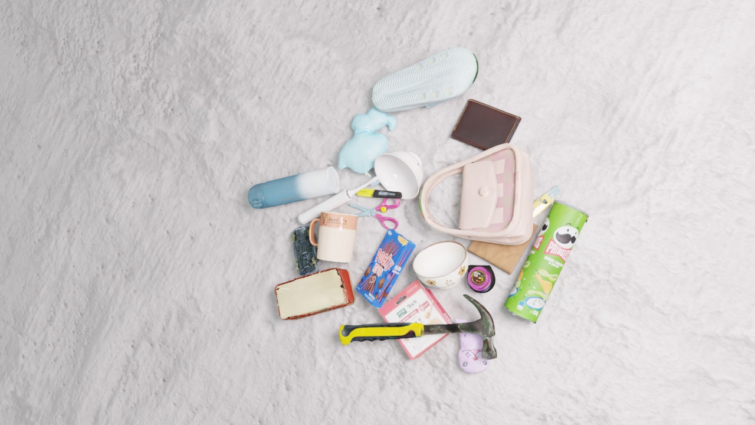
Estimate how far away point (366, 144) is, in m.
1.200
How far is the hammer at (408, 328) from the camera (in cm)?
109.5
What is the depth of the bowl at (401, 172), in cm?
116.9
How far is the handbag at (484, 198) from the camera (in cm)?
109.9
